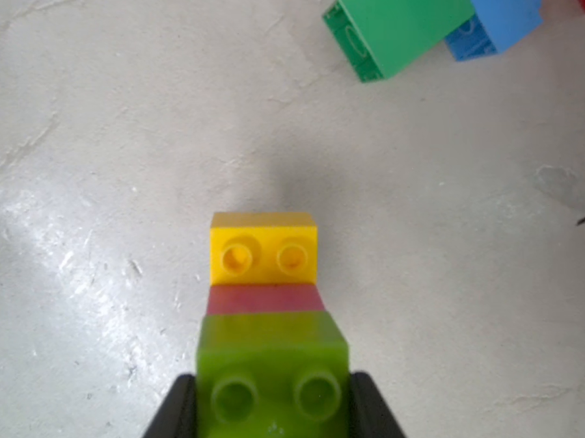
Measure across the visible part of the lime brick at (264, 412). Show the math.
Actual size ~ 2.9 cm
Edges: (197, 413), (347, 412)
Size in the image = sqrt((347 - 197)**2 + (413 - 412)**2) = 150 px
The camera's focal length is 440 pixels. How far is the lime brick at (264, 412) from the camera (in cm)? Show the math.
Depth = focal length * actual size / size in the image = 440 * 2.9 / 150 = 8.5 cm
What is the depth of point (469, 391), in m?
0.21
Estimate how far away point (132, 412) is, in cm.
19.3
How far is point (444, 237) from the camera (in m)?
0.20
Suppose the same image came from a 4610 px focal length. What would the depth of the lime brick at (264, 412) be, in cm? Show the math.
Depth = focal length * actual size / size in the image = 4610 * 2.9 / 150 = 89.1 cm
